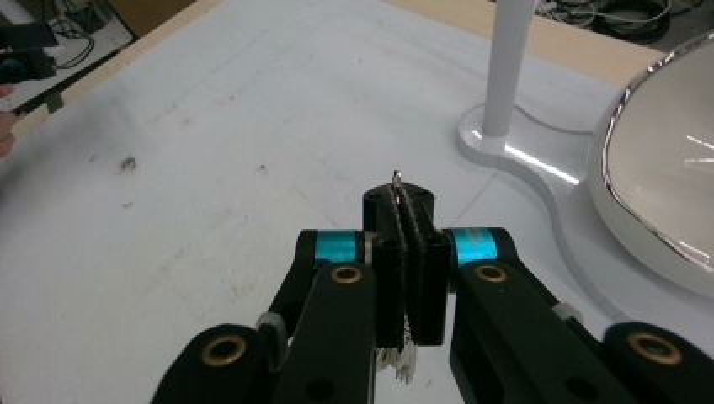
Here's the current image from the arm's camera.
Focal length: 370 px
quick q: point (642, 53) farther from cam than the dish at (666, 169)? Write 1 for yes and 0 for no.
1
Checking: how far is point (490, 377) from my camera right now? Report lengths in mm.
Point (490, 377) sits about 64 mm away.
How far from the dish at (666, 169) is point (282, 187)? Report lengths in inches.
It's about 10.8 in.
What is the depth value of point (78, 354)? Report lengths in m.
Its depth is about 0.276 m.
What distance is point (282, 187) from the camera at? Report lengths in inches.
It's 12.6 in away.
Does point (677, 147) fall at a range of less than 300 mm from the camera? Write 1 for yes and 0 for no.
1
